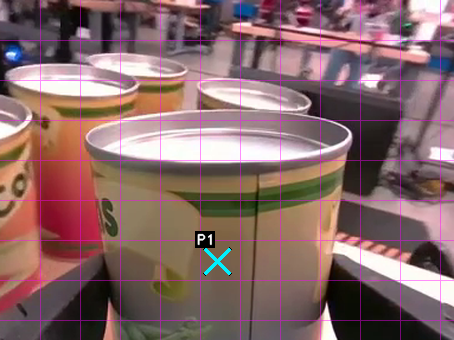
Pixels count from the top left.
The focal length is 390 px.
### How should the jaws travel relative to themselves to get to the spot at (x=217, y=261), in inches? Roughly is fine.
left 0 inches, up 1 inch, back 1 inch

